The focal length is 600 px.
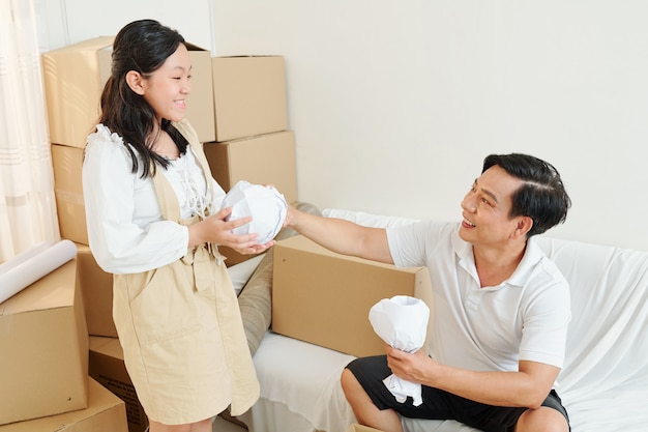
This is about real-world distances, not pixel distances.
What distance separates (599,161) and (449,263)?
2.66 feet

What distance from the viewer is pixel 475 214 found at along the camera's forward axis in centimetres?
150

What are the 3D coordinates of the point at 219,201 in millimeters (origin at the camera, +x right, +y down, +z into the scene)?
(-272, -38, 1566)

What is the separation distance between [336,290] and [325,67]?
1.09 m

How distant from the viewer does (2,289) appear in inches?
68.0

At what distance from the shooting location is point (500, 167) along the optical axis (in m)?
1.50

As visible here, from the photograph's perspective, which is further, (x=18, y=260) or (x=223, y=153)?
(x=223, y=153)

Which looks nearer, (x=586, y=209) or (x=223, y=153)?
(x=586, y=209)

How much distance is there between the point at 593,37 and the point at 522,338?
1117 mm

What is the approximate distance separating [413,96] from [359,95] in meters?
0.27

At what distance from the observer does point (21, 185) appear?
7.05 ft

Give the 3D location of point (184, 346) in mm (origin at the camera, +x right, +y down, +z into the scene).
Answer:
(-338, 316, 1453)

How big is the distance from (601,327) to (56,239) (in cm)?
194

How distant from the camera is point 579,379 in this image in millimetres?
1854

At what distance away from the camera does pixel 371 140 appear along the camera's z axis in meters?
2.61

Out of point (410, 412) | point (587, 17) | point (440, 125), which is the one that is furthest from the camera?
point (440, 125)

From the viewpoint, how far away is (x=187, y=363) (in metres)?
1.46

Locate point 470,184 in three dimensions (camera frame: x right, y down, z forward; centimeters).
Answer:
(58, -12, 238)

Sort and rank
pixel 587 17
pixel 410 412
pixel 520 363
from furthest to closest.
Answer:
1. pixel 587 17
2. pixel 410 412
3. pixel 520 363

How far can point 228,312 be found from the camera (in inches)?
61.7

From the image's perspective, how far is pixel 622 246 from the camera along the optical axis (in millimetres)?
2072

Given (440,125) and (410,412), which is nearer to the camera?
(410,412)

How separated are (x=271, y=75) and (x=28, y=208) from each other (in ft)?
3.83
